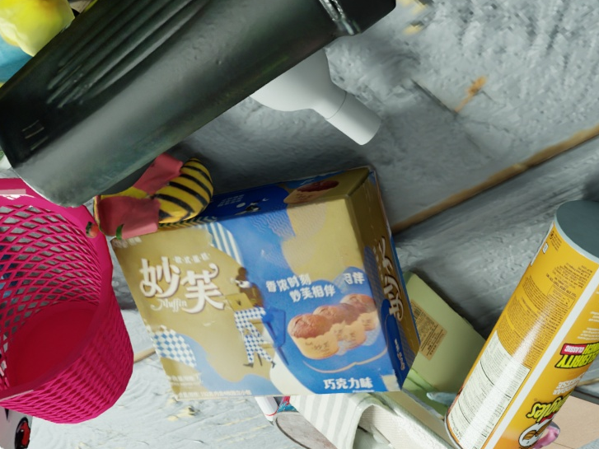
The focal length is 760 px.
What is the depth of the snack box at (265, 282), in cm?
59.2
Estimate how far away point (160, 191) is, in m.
0.539
